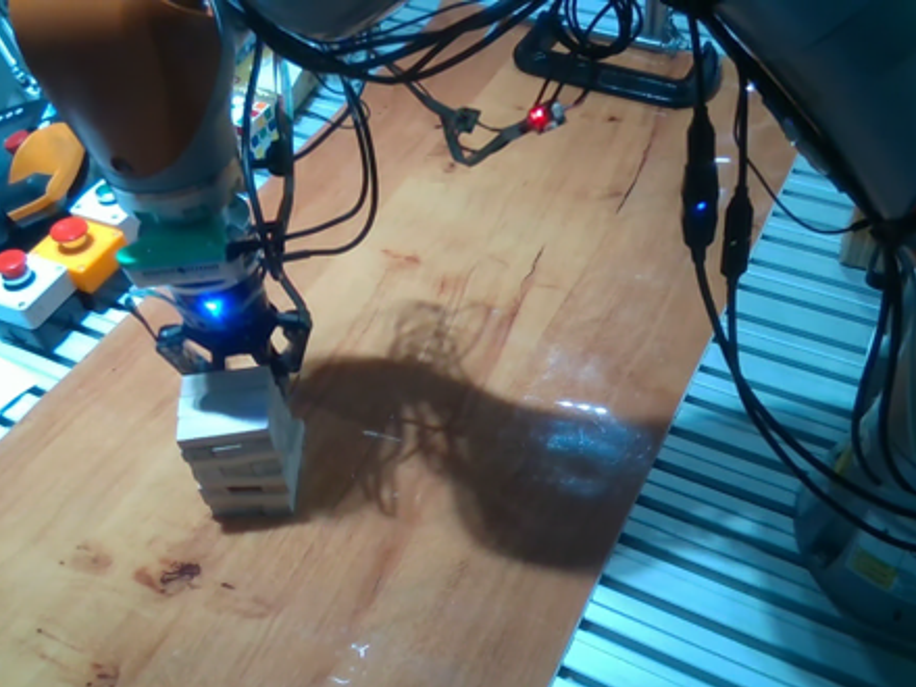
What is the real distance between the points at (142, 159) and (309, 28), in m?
0.18
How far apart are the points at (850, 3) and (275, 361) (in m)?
0.61
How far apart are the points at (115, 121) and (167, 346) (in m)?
0.26
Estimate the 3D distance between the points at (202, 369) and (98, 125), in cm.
29.8
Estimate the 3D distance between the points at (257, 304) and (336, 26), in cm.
31.8
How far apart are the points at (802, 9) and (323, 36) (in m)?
0.28
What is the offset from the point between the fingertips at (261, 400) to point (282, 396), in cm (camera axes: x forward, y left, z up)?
-1.5, -2.4, 0.4
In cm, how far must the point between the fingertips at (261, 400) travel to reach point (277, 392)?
3.1
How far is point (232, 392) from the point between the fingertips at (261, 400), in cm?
3.5
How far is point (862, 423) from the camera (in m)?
0.72
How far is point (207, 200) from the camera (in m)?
0.73
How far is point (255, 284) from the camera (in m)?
0.82
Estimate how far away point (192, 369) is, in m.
0.89
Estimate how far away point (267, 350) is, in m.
0.89
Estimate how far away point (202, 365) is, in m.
0.91
